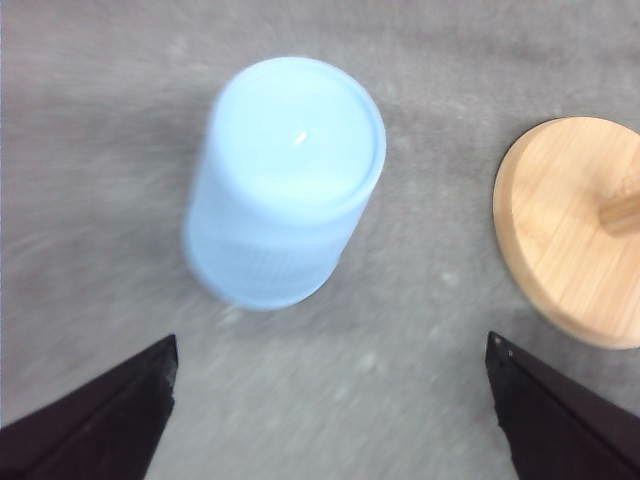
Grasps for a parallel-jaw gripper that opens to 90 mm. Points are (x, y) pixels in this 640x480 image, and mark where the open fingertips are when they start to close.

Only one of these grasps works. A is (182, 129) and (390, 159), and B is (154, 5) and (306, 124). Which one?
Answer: A

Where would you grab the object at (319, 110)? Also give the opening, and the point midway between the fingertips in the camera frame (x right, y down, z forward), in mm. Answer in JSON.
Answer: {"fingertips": [[177, 154], [384, 215]], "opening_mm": 81, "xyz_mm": [-18, -20, 173]}

